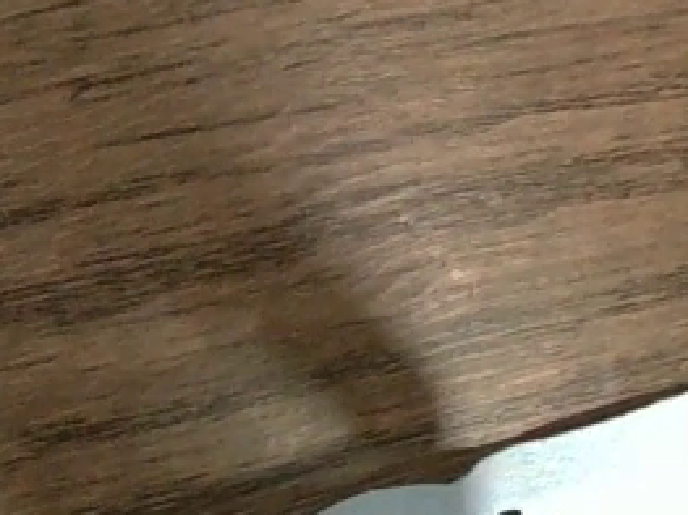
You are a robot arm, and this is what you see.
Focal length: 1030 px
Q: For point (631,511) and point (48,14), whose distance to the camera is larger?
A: Point (631,511).
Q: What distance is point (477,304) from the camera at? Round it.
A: It's roughly 10 centimeters from the lens.
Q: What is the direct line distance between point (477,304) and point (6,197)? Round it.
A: I get 5 centimeters.
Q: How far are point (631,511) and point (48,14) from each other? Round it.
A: ~8 centimeters
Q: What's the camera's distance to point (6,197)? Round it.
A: Maybe 8 centimeters.
